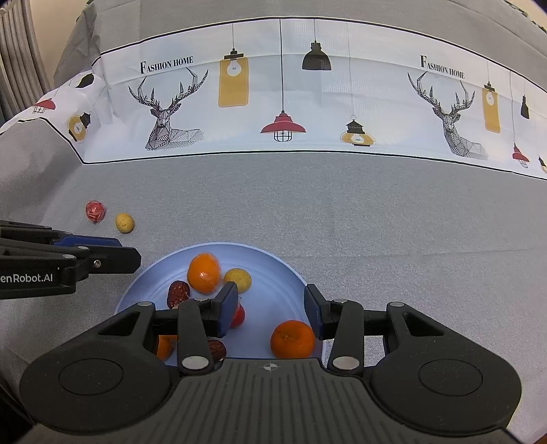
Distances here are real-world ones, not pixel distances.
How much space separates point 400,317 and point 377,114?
18.69 inches

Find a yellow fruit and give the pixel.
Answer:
(238, 279)

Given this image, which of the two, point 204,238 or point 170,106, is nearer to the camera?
point 204,238

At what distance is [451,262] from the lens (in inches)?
10.10

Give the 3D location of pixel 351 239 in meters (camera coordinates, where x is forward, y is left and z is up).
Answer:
(0.291, -0.093, -0.011)

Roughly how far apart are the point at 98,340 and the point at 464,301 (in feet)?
1.045

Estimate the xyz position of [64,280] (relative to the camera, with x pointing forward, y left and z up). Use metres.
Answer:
(0.092, 0.100, -0.025)

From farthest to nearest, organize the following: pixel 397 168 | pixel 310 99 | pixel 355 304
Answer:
pixel 310 99, pixel 397 168, pixel 355 304

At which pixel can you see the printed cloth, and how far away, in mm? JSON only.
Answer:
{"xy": [308, 92], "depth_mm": 445}

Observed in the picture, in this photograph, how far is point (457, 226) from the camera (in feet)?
0.961

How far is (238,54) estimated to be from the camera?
1.408 feet

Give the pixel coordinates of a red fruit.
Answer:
[238,316]

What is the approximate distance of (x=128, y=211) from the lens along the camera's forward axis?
1.122 ft

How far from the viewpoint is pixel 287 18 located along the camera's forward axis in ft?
1.261

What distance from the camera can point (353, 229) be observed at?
11.85 inches

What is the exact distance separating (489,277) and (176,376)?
35.1 cm

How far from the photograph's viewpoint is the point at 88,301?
243 millimetres

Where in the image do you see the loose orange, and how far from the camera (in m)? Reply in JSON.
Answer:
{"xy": [292, 338], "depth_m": 0.191}

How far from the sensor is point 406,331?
0.069 meters

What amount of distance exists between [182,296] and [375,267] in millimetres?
204

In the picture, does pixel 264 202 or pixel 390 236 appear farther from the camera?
pixel 264 202
